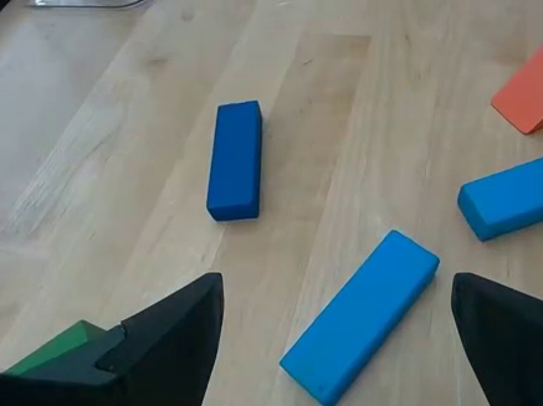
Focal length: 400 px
Q: Compute the lateral displacement of the blue bar from the center of the fingertips.
A: Right: 1.5 centimetres
Q: Would the blue bar remain out ahead of the end effector after it moves 7.1 centimetres forward? (yes/no)
A: No
Q: Tell me whether the blue bar is above or below the gripper axis in the wrist view, and how far.
A: Down: 3.4 centimetres
